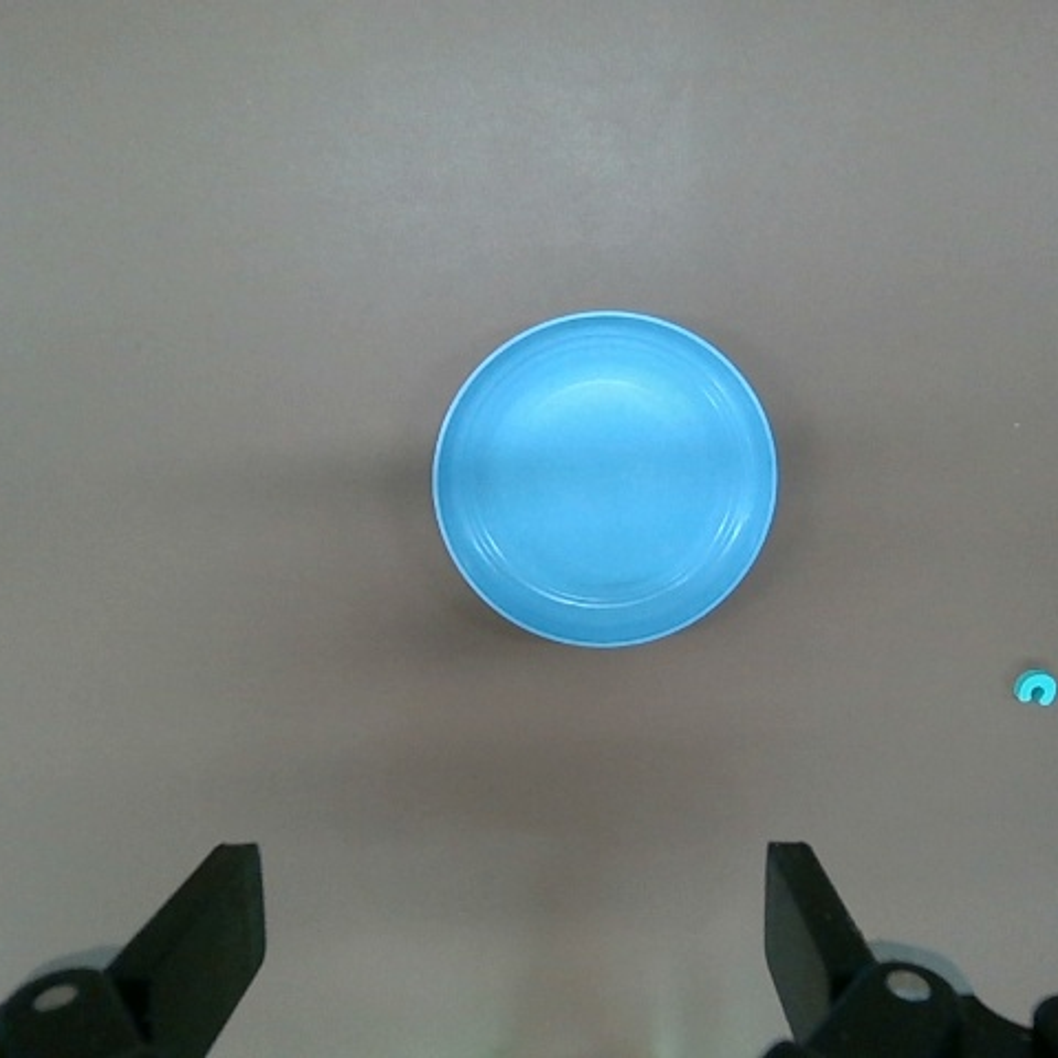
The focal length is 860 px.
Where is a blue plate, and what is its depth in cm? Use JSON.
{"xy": [605, 463], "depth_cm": 50.9}
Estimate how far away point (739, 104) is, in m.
0.460
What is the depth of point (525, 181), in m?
0.469
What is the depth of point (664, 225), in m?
0.477
